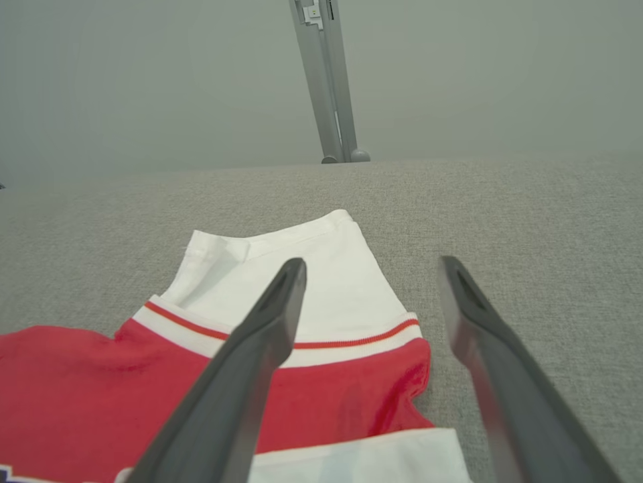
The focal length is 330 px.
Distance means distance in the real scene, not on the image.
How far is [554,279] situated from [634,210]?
107 millimetres

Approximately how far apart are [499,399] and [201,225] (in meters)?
0.274

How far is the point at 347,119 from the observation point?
1.982ft

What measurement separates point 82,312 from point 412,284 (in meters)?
0.221

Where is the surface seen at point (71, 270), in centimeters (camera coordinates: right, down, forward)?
(-19.7, 2.3, 27.8)

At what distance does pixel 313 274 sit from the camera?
21.8cm

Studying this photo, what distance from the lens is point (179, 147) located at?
2.404 ft

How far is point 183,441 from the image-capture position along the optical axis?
0.193 ft

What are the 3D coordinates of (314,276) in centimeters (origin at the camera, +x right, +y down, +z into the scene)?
(-0.4, 2.3, 21.7)

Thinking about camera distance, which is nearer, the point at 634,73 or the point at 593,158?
the point at 593,158

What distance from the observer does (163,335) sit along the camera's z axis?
19.7 cm

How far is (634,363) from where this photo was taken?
0.446 ft

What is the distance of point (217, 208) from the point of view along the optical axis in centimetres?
31.3

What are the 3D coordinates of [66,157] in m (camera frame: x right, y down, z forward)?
(-0.602, -0.198, 0.829)

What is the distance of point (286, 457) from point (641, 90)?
65.8cm

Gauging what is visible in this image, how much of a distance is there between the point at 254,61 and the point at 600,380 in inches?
24.77

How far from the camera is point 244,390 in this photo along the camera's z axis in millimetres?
69

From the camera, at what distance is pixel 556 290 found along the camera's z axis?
0.173 meters

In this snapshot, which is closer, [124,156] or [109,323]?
[109,323]

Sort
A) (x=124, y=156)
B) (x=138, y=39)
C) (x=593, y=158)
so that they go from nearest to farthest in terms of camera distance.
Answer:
(x=593, y=158)
(x=138, y=39)
(x=124, y=156)

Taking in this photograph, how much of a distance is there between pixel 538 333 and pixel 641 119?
55.1 centimetres

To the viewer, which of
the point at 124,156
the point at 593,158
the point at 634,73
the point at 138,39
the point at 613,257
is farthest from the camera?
the point at 124,156

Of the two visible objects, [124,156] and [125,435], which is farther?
[124,156]
